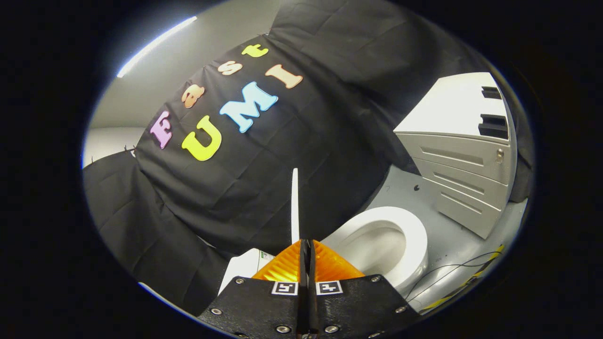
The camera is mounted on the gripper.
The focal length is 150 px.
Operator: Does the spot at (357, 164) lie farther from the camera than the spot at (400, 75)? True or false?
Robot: true
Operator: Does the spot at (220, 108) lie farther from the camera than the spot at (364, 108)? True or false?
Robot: false
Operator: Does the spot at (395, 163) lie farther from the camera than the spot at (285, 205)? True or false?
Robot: true
